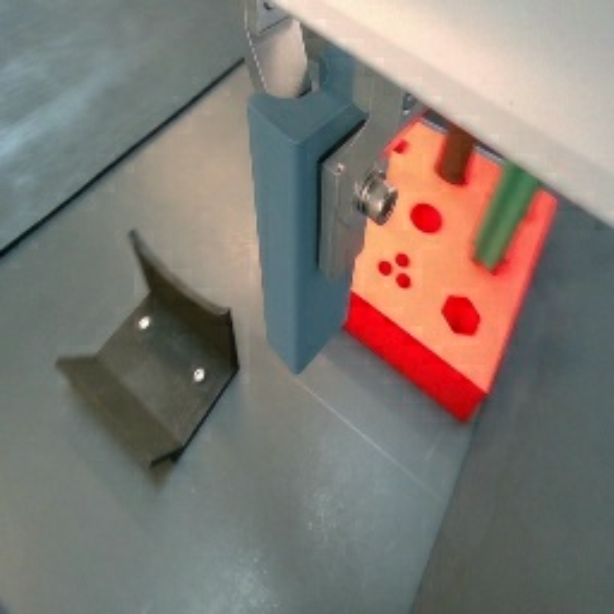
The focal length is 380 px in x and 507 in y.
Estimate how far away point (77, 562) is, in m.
0.289
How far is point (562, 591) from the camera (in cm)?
22.4
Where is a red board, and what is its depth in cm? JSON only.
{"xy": [420, 301], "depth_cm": 34.9}
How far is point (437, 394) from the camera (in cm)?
35.2
